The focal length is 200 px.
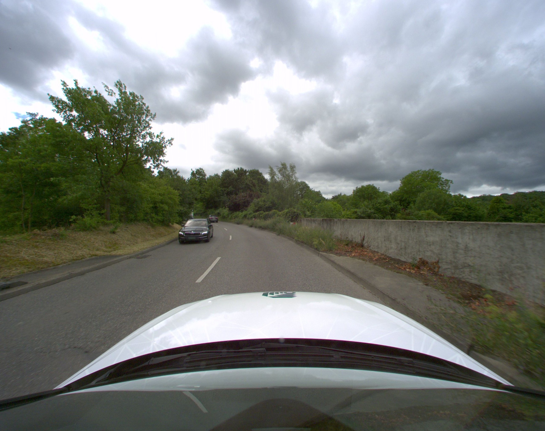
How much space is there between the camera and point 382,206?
3858cm

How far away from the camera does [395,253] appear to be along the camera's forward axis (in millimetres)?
5930

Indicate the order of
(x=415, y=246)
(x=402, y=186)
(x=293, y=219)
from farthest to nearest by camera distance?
(x=402, y=186) → (x=293, y=219) → (x=415, y=246)

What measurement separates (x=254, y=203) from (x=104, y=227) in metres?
23.7

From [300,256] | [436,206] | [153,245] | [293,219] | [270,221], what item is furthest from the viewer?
[436,206]

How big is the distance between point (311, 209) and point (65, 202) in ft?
115

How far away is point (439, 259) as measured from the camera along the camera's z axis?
4.48 metres

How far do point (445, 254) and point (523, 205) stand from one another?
187ft

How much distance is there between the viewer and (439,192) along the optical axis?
44737 millimetres

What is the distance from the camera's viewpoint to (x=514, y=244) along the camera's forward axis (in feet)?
10.2

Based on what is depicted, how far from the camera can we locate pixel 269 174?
124ft

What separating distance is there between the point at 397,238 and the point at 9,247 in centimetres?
1182

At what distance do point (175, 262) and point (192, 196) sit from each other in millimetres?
23770

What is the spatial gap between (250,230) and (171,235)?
27.2 feet

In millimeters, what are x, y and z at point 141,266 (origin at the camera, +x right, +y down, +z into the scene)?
(-4465, 1689, 6734)

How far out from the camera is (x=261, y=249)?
954 cm

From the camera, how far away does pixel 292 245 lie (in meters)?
10.6

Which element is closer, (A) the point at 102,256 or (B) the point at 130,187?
(A) the point at 102,256

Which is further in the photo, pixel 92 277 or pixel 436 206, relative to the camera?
pixel 436 206

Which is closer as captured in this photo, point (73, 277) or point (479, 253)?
point (479, 253)

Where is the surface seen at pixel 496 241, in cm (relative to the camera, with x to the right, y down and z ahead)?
(365, 45, 337)

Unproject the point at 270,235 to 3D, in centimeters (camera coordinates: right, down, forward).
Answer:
(-51, 167, 1633)

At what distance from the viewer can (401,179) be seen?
66231 mm
